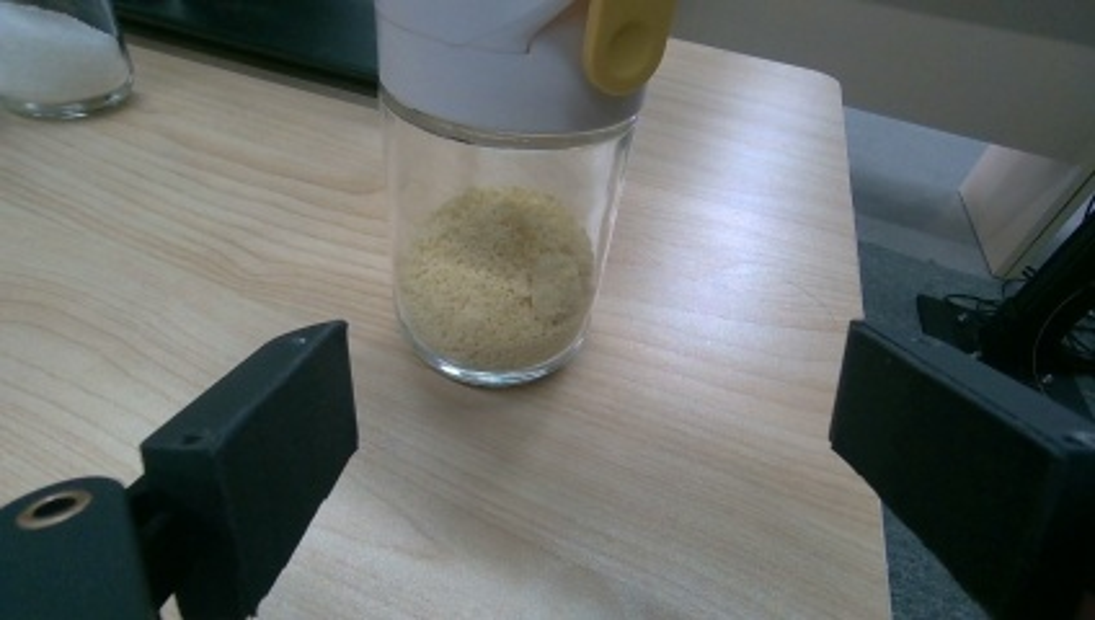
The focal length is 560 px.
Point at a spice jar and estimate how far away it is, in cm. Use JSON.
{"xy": [507, 130], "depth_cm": 10.8}
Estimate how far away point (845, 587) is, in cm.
13.5
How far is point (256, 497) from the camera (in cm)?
6.7
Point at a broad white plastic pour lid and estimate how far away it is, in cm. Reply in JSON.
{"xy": [481, 58], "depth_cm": 9.9}
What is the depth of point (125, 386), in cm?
15.2
